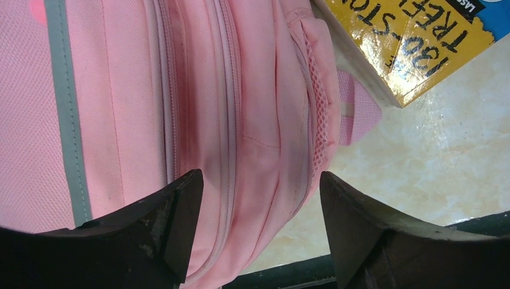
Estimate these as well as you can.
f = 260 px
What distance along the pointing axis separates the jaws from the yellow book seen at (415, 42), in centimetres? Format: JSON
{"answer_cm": 9}
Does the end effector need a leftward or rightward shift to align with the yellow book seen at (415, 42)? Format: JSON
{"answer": "right"}
